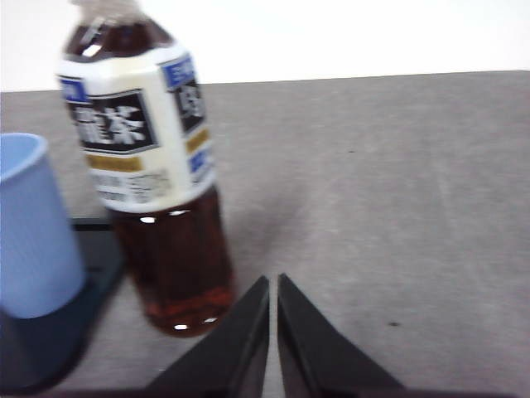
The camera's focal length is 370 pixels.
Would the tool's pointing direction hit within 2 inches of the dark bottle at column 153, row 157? No
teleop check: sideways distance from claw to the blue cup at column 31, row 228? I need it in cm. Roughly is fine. 14 centimeters to the left
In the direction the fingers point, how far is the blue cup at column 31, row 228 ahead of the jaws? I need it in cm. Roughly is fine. Approximately 10 centimeters
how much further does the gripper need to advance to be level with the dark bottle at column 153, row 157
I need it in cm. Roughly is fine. Approximately 8 centimeters
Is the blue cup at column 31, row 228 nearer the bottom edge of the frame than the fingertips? No
